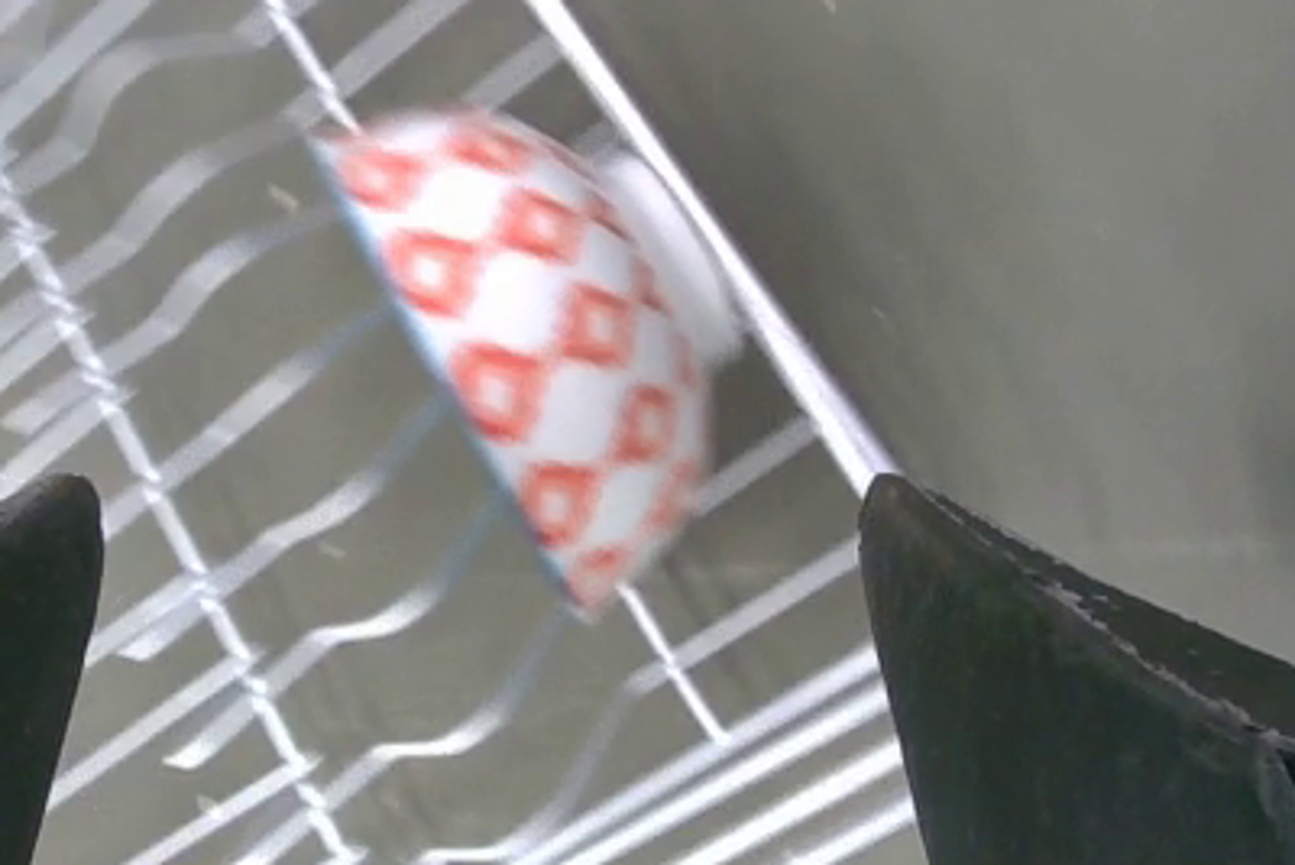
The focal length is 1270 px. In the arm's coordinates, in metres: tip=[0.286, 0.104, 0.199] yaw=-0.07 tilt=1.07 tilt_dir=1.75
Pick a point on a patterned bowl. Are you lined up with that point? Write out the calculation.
Patterned bowl: at (558, 293)
Going straight down, the gripper lands at: (791, 504)
Gap right in the image ~ -0.017 m
Gap up in the image ~ 0.036 m
Image right, in the arm's axes = (cos(yaw), sin(yaw)) = (cos(-0.07), sin(-0.07)) = (0.998, -0.070)
Image up, in the arm's axes = (-sin(yaw), cos(yaw)) = (0.070, 0.998)
Move = gap right * image right + gap up * image up = -0.017 * (0.998, -0.070) + 0.036 * (0.070, 0.998) = (-0.014, 0.037) m
Goal = tip + move = (0.286, 0.104) + (-0.014, 0.037) = (0.272, 0.141) m
Length of the move = sqrt((-0.014)**2 + 0.037**2) = 0.040 m
Lined up (within 0.02 m)? 0.040 >= 0.02, so no
